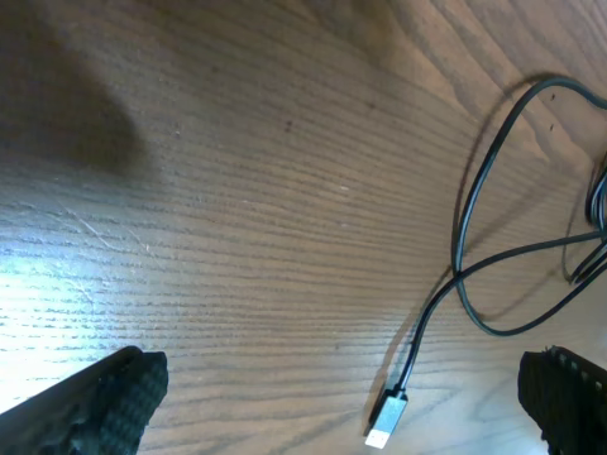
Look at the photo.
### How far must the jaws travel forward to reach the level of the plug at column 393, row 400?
The plug at column 393, row 400: 0.108 meters.

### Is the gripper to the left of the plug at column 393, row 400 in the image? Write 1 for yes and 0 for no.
1

